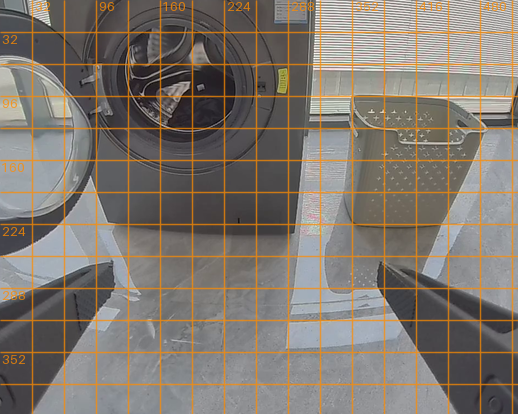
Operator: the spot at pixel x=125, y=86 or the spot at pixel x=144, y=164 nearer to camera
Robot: Should be the spot at pixel x=125, y=86.
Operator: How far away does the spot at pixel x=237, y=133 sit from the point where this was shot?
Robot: Around 63.6 centimetres.
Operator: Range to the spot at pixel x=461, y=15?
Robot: About 104.1 centimetres from the camera.
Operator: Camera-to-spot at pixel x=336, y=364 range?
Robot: It's 59.5 centimetres away.
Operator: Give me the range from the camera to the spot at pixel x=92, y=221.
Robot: I'd estimate 88.7 centimetres.
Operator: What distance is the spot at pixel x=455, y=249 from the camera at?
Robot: Around 79.8 centimetres.
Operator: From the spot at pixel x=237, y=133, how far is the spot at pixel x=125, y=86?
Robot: That's roughly 29.0 centimetres.
